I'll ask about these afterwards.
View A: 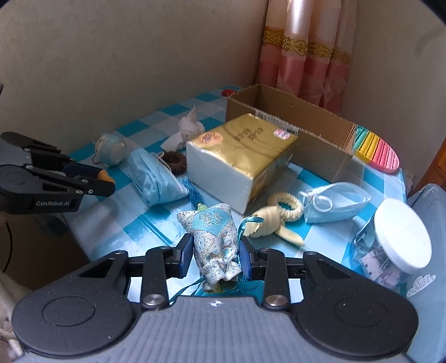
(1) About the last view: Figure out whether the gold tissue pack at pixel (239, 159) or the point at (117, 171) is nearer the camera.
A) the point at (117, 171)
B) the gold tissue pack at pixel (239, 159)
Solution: B
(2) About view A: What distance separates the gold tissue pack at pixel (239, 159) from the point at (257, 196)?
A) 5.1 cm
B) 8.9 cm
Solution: A
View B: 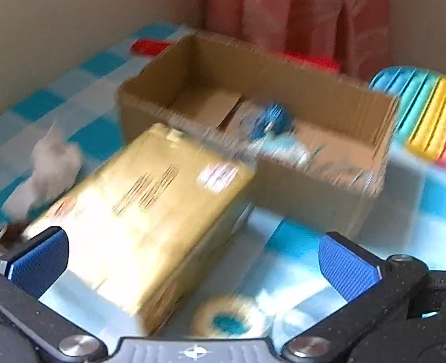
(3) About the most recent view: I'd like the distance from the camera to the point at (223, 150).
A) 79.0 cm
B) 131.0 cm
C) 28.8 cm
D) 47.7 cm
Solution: C
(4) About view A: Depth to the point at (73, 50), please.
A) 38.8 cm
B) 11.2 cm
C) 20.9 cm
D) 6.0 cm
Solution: C
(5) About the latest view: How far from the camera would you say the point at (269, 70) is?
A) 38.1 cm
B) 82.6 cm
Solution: A
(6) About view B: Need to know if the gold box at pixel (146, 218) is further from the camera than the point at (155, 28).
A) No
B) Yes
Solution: A
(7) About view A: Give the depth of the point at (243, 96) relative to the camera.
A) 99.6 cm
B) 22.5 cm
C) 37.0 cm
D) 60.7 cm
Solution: C
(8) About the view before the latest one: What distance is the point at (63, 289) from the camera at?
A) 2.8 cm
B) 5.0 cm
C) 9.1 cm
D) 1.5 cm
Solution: B
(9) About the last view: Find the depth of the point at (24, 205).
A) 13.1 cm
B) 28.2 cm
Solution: B
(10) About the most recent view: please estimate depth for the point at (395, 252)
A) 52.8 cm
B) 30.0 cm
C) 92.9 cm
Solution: B
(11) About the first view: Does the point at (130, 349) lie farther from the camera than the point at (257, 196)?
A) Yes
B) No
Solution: B
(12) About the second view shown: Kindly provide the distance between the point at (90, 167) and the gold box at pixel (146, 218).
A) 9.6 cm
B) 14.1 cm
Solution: B
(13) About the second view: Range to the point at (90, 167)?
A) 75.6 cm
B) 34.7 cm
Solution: B
